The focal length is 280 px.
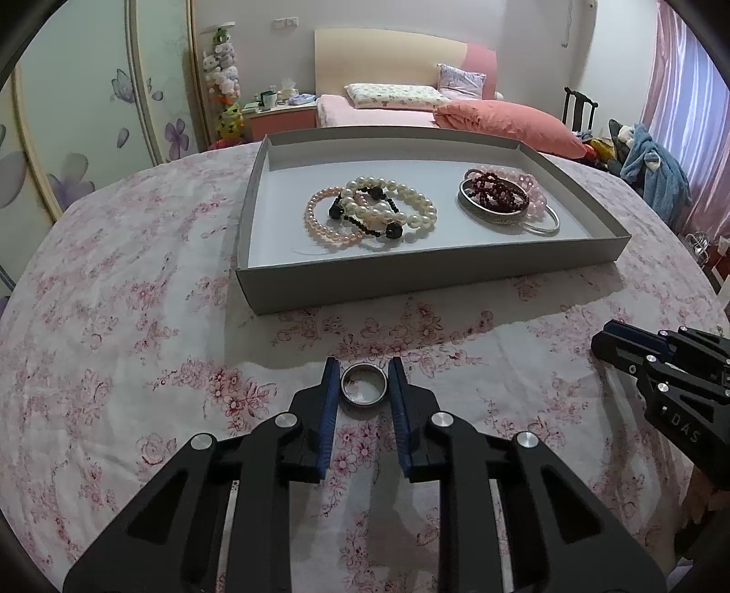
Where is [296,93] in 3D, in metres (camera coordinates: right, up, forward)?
(-0.471, 1.427, 1.559)

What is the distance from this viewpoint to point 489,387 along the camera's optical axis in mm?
124

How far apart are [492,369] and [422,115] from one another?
1.75 metres

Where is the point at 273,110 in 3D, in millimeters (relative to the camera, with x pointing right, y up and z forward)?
(-580, 1194, 1453)

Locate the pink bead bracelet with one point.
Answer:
(529, 189)

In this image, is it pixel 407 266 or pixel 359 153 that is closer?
pixel 407 266

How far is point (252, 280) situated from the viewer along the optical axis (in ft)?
0.41

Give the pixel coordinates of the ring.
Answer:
(364, 386)

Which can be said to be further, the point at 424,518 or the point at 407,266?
the point at 407,266

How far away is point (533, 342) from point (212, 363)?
0.18 meters

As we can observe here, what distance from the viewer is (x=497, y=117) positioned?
0.94 meters

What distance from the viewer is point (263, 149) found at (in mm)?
224

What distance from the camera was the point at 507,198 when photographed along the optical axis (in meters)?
0.21

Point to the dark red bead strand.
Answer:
(495, 194)

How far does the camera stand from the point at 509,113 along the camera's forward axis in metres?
0.96

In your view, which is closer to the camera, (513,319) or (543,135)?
(513,319)

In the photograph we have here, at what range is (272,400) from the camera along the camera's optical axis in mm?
117

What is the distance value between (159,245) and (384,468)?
22.4 centimetres

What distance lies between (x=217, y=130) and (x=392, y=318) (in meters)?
2.13

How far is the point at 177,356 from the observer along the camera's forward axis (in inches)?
4.95
